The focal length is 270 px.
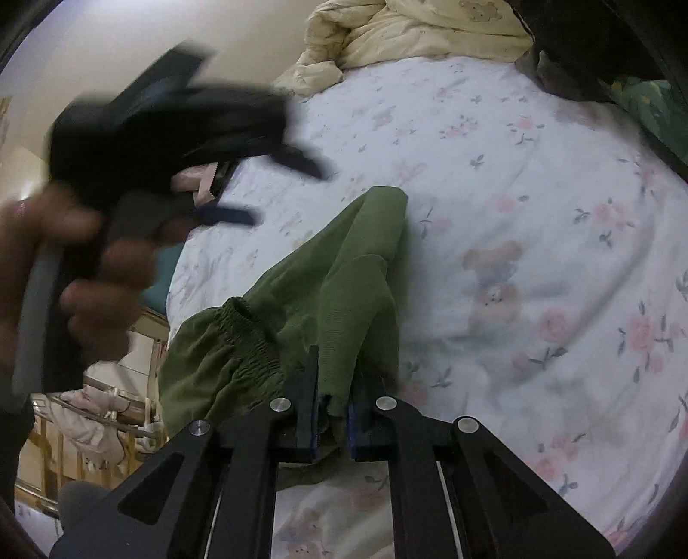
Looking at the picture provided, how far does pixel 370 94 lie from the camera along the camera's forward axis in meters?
0.428

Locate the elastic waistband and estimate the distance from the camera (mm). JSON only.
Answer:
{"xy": [249, 339], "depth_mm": 258}

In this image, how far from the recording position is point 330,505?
0.153m

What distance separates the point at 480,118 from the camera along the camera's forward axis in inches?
8.31

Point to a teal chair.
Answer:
(161, 275)

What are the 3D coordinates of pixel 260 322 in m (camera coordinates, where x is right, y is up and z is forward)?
(-0.076, -0.039, 0.269)

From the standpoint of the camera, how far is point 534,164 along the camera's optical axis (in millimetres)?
153

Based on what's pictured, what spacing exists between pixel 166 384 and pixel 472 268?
39.6 centimetres

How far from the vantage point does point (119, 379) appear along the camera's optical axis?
1.753m

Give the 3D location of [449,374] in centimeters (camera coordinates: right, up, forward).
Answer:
(7.2, -5.5, 14.7)

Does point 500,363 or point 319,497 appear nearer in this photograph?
point 500,363

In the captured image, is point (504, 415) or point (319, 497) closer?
point (504, 415)

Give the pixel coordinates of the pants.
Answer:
(344, 301)

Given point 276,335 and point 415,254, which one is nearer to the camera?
point 415,254

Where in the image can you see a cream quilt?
(412,38)

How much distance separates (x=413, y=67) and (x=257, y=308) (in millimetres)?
528

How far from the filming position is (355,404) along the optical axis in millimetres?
80

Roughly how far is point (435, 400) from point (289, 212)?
344 mm

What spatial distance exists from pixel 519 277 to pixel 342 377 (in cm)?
13.1

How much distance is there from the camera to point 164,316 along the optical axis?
631 mm

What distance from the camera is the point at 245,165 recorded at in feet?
2.776
